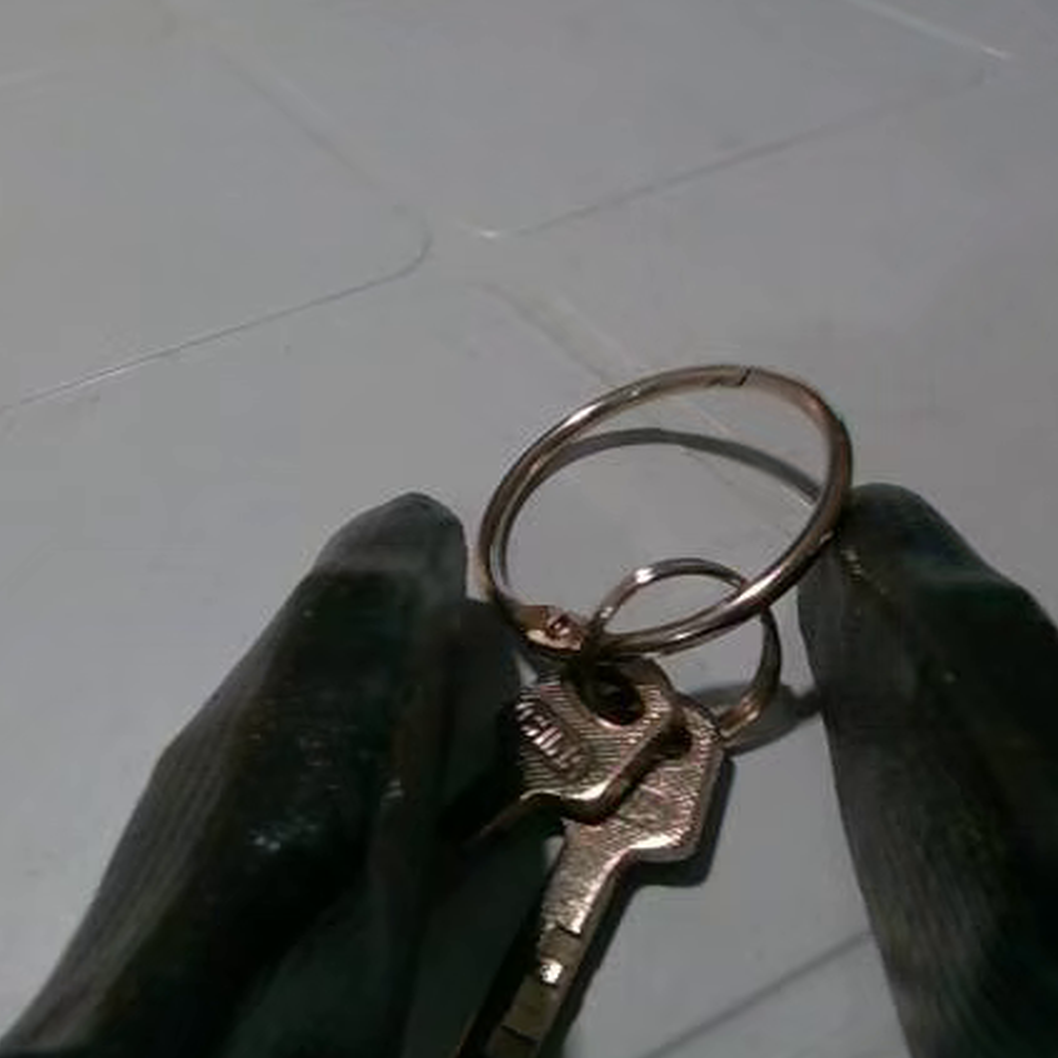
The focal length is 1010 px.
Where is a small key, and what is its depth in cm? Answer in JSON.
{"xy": [581, 759], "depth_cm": 9.0}
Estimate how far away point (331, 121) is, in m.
0.185
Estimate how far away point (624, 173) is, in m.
0.169
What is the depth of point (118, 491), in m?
0.124
